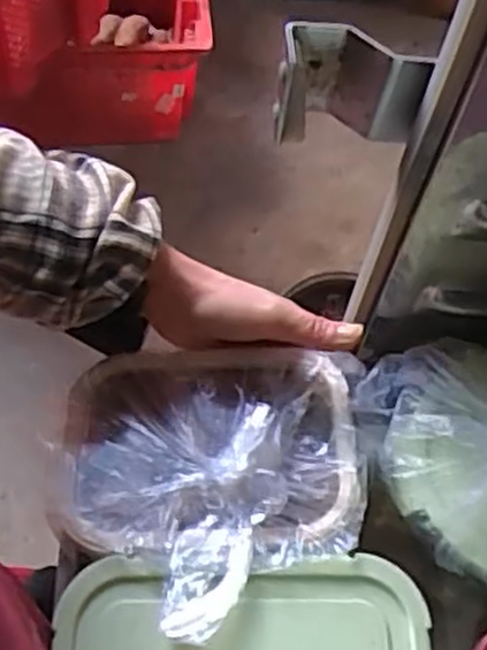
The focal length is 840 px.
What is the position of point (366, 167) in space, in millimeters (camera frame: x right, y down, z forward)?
(219, -280, 1481)

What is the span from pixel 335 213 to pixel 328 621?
4.020ft

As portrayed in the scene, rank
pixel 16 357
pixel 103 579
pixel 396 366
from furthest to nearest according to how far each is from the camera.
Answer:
1. pixel 16 357
2. pixel 396 366
3. pixel 103 579

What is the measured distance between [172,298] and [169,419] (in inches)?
2.74

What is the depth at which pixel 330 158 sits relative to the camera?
59.55 inches

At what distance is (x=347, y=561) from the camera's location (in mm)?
448

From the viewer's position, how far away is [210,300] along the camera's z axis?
1.565 feet

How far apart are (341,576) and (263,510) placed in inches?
2.09

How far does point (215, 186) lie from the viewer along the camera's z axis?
5.792ft

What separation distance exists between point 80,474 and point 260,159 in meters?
1.251

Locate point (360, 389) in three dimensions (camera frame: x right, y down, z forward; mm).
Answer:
(71, 39, 515)

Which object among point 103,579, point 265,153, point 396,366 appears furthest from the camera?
point 265,153

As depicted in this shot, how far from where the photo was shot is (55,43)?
4.770 feet

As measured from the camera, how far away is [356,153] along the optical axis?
4.826 feet

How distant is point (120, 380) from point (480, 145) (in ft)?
0.828

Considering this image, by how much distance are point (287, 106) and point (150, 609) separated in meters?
0.261

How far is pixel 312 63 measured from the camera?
0.389 meters

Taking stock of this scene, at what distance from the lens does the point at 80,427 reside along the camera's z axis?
0.496 metres

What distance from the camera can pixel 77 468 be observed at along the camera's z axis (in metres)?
0.473

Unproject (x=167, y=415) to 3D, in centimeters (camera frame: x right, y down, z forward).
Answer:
(-4.4, 5.2, 48.8)

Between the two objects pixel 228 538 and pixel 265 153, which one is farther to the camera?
pixel 265 153

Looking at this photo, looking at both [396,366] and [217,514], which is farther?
[396,366]
